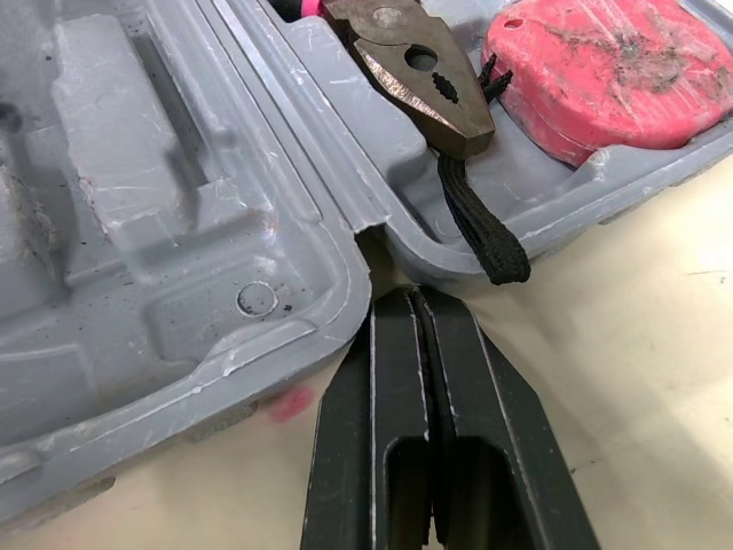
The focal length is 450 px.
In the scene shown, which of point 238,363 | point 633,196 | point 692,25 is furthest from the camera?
point 692,25

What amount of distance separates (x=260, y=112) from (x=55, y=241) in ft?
0.161

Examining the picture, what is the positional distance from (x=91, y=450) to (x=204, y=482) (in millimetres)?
30

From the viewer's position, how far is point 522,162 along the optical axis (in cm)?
10.9

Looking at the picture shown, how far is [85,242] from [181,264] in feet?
0.069

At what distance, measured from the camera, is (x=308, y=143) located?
0.091 m

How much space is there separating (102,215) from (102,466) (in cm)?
4.4

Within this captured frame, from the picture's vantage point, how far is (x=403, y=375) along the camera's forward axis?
0.066 meters

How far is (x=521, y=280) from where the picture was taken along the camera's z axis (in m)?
0.076

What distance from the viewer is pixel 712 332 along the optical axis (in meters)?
0.105

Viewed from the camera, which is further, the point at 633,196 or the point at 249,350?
the point at 633,196

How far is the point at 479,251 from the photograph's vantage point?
80 millimetres

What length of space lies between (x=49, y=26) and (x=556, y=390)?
0.510ft

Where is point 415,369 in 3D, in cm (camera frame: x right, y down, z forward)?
(0.7, 1.4, 6.8)

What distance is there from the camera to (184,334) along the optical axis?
0.278ft

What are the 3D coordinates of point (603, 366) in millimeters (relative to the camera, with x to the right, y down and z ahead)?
(52, 20, 99)

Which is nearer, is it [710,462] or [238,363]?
[238,363]

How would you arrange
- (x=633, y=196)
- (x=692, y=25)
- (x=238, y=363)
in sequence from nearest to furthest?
(x=238, y=363), (x=633, y=196), (x=692, y=25)

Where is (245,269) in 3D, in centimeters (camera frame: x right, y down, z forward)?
(-2.5, -0.1, 9.2)

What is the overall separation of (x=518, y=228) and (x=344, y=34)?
6.9 centimetres

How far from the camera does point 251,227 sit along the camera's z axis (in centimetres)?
9.3

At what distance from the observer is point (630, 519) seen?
86mm

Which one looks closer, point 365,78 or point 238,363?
point 238,363
